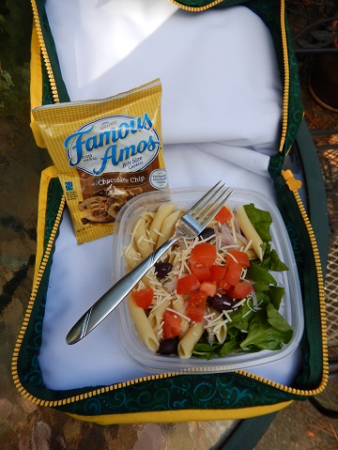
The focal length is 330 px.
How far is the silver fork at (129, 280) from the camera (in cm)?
27.4
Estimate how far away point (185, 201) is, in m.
0.27
